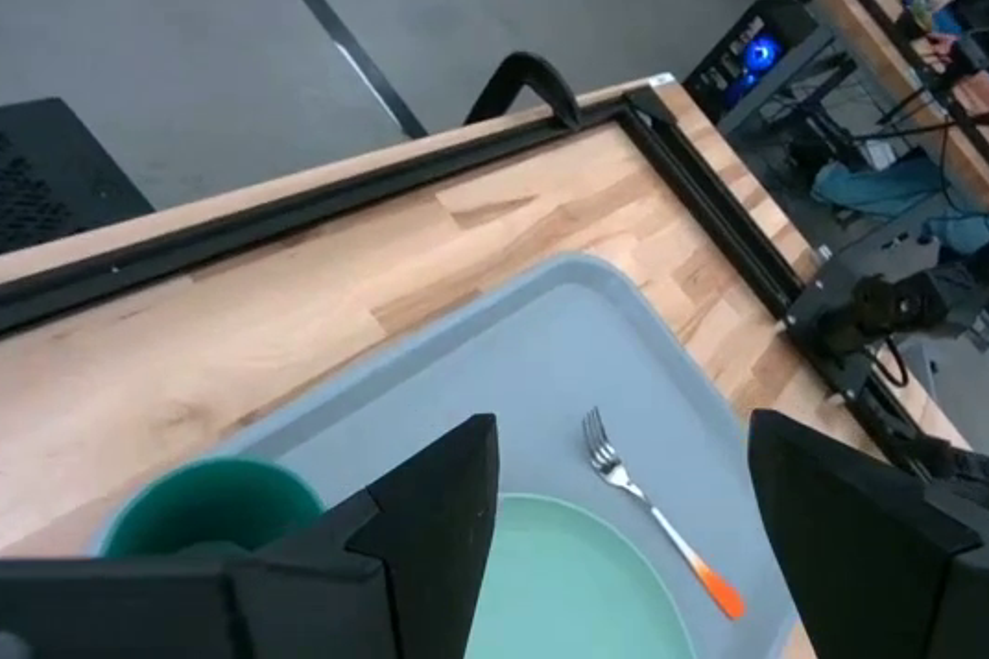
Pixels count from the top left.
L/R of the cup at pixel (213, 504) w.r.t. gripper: Left.
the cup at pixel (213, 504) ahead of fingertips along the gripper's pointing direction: 4.7 inches.
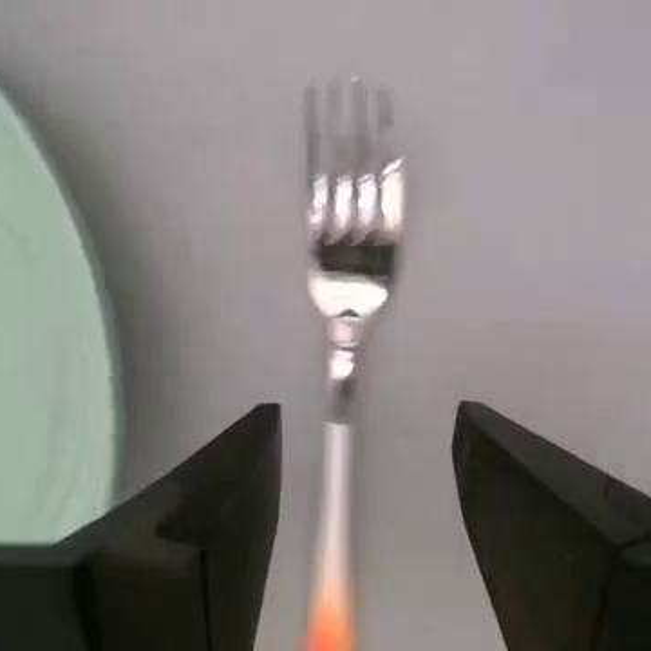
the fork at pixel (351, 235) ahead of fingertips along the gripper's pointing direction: 2.8 inches.
